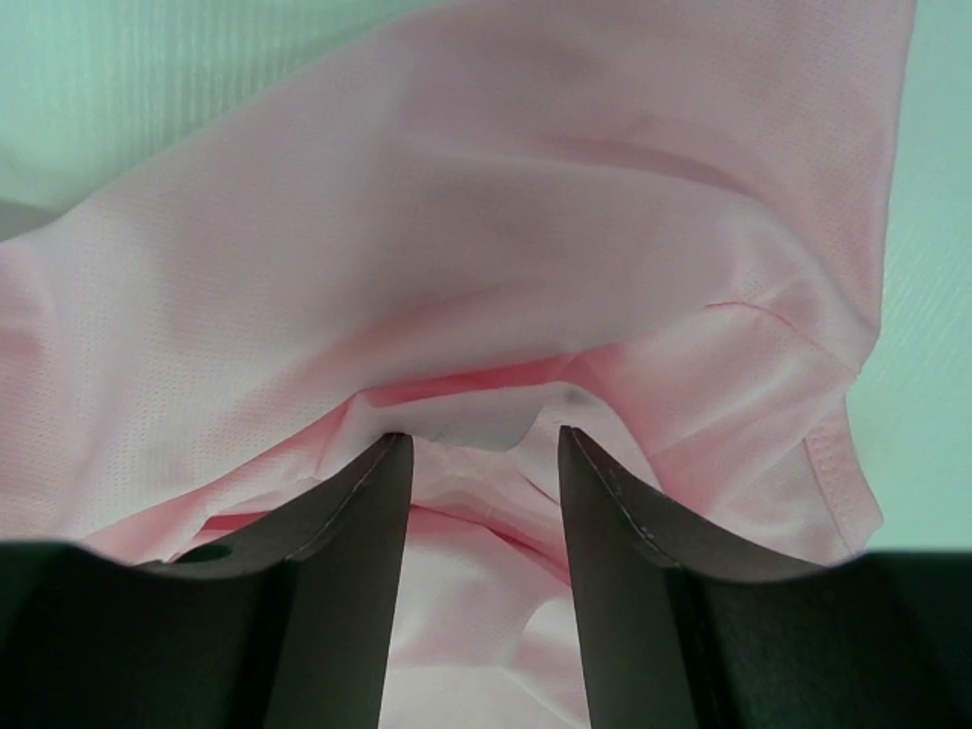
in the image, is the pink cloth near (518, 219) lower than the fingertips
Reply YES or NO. NO.
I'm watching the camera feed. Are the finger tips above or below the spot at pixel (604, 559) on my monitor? The finger tips appear above the spot at pixel (604, 559) in the picture.
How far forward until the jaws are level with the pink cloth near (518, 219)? About 4 centimetres, forward only.
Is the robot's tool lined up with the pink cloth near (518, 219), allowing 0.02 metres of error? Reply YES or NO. NO
